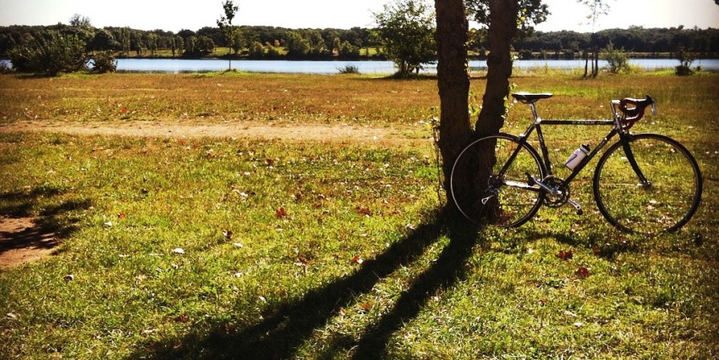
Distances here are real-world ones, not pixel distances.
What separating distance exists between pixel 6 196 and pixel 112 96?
16634 mm

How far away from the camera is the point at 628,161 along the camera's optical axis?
580cm

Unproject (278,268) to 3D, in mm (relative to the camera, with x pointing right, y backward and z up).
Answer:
(-734, -4926, -799)

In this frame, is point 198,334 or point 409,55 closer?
point 198,334

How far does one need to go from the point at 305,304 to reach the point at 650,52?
4440 cm

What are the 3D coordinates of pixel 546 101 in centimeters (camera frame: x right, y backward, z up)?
(710, -2064, 299)

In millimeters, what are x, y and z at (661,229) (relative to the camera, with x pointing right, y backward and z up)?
(3155, -5656, -521)

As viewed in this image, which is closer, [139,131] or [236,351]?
[236,351]

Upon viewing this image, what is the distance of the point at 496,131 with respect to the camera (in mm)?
5918

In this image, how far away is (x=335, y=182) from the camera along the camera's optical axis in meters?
8.12

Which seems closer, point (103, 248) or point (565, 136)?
point (103, 248)

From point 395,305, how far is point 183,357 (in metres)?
1.59

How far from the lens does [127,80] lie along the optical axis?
1358 inches

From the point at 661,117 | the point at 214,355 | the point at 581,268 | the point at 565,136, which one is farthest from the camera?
the point at 661,117

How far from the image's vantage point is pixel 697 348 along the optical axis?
137 inches

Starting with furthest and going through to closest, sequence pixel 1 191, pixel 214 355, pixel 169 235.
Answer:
pixel 1 191
pixel 169 235
pixel 214 355

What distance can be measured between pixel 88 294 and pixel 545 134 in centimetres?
1065

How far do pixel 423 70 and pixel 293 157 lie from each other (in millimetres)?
39275

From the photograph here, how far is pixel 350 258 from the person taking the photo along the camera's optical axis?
5152 mm

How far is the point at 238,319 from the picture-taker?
4020mm

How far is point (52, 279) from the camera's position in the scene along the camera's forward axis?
4711mm

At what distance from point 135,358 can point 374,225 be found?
10.1ft

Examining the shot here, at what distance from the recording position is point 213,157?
32.8 feet
